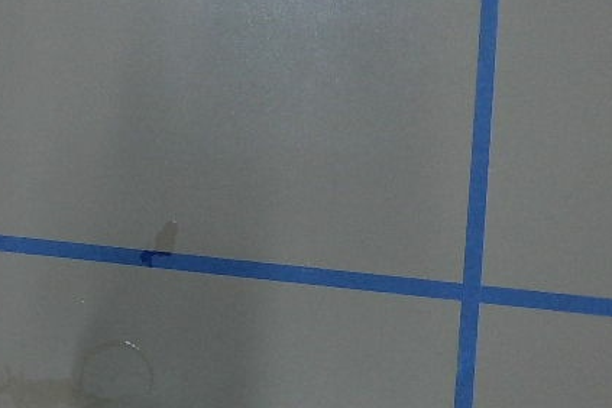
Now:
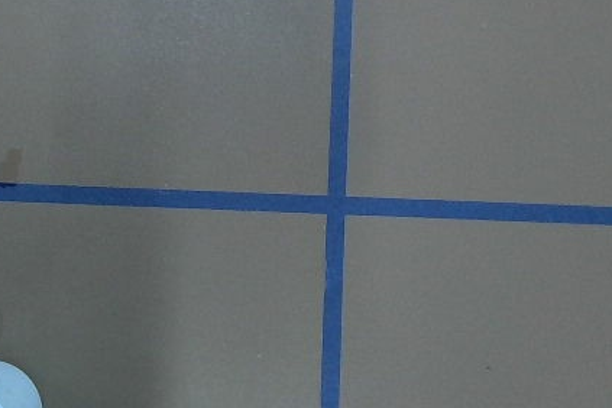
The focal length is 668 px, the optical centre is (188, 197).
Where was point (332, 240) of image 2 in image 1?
[465, 326]
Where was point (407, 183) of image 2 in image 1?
[541, 275]
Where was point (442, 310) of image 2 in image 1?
[573, 400]
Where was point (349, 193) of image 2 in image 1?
[484, 282]
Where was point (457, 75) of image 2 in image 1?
[595, 175]
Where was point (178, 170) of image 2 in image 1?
[320, 249]
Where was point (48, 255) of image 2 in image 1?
[196, 321]
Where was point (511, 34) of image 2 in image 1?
out of view
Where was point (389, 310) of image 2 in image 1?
[520, 397]
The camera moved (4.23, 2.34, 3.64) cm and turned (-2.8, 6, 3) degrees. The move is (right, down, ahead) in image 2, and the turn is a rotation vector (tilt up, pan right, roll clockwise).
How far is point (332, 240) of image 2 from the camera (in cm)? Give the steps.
In image 1: (465, 326)
Lens distortion: small
Without the rotation = (465, 326) rotated by (2.8, -6, -3) degrees = (390, 276)
Disparity in x = 390 - 332 = 58 px
Pixels from centre = 390 - 188 = 202 px
Depth = (focal length × move right - pixels from centre × move ahead) / disparity = (668 × 4.23 - 202 × 3.64) / 58 = (2825.64 - 735.28) / 58 = 2090.36 / 58 = 36.0 cm
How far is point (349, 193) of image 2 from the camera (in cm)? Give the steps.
In image 1: (484, 282)
Lens distortion: small
Without the rotation = (484, 282) rotated by (2.8, -6, -3) degrees = (406, 233)
Disparity in x = 406 - 349 = 57 px
Pixels from centre = 406 - 188 = 218 px
Depth = (focal length × move right - pixels from centre × move ahead) / disparity = (668 × 4.23 - 218 × 3.64) / 57 = (2825.64 - 793.52) / 57 = 2032.12 / 57 = 35.7 cm
